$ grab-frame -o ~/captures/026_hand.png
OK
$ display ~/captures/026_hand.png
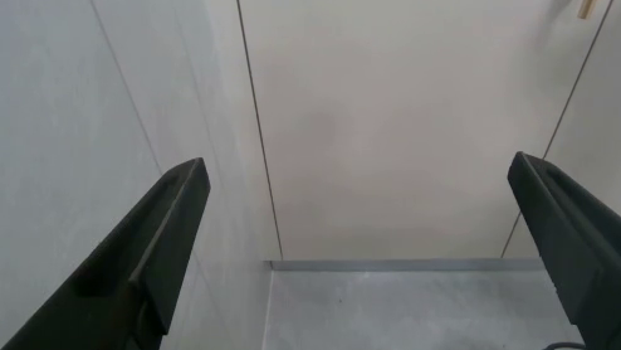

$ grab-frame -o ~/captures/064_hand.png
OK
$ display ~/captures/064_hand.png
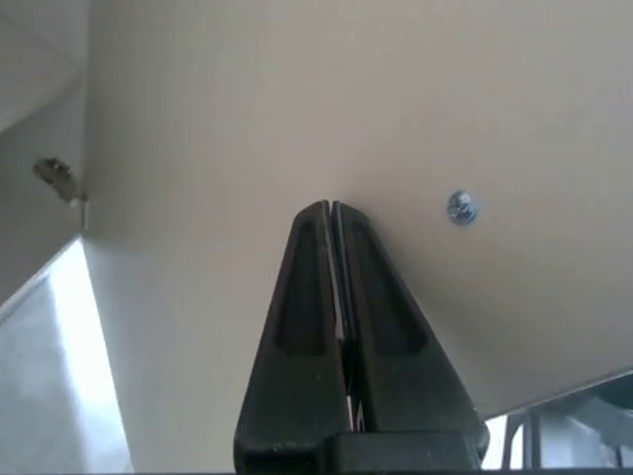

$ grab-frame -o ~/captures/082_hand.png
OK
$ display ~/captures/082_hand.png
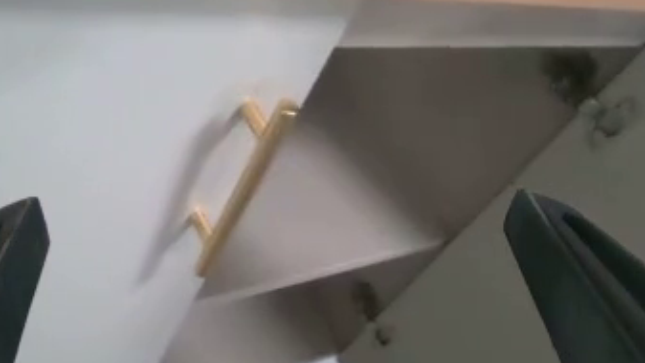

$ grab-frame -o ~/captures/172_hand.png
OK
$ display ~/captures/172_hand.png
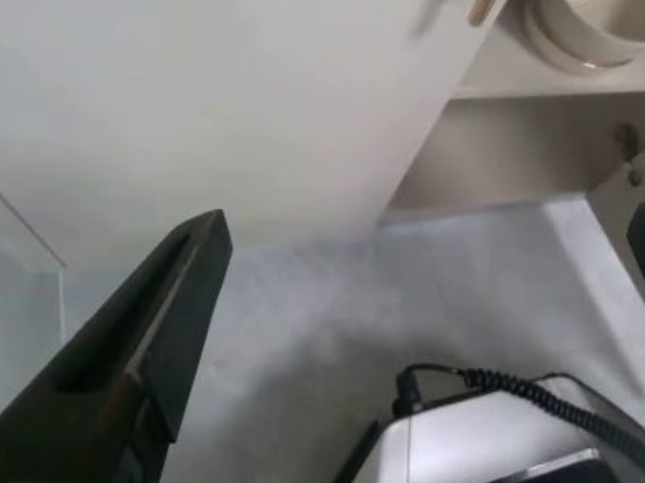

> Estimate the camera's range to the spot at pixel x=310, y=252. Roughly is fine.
Close to 87 centimeters.
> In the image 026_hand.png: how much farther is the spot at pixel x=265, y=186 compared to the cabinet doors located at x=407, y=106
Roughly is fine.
10 centimeters.
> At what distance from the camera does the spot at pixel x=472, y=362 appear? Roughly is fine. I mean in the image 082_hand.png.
Close to 80 centimeters.
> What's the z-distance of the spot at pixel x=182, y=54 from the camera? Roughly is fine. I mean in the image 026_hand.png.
I'd say 38 centimeters.
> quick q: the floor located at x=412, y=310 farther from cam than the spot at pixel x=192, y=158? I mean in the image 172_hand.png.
Yes
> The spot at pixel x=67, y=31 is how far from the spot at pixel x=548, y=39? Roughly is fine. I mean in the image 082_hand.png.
37 centimeters or so.
